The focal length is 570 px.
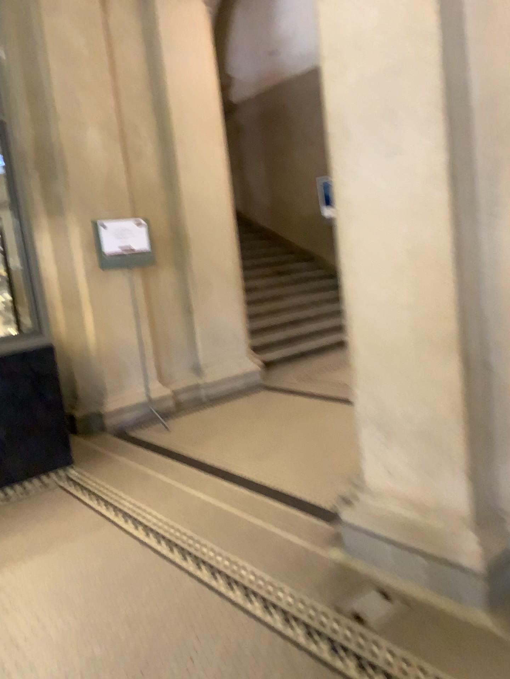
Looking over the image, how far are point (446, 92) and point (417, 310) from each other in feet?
2.48

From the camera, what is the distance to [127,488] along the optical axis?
12.2ft

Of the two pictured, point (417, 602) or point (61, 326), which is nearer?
point (417, 602)

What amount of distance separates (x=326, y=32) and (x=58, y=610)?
104 inches

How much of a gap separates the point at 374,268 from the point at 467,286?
374mm

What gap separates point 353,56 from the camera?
7.12ft

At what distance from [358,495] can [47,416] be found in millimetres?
2504

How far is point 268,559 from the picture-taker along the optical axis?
8.65 feet

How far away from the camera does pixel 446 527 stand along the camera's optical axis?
2.20 meters

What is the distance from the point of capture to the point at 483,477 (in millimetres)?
2098

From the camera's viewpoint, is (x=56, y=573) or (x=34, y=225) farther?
(x=34, y=225)

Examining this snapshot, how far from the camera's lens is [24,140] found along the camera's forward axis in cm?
400

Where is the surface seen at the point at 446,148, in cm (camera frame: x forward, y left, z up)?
(193, -65, 64)

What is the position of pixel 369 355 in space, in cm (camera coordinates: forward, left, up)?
(236, -47, -7)

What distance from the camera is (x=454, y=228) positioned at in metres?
1.98

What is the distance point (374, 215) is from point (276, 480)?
6.35ft

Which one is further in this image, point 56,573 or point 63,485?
point 63,485

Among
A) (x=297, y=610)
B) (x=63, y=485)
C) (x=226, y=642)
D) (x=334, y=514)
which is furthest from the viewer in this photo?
(x=63, y=485)

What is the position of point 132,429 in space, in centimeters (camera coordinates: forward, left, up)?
(495, 107, -80)

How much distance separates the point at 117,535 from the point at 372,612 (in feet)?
4.91

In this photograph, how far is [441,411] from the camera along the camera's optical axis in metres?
2.15

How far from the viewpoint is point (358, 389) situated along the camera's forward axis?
2.45m

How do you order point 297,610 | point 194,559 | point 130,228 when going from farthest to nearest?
point 130,228
point 194,559
point 297,610
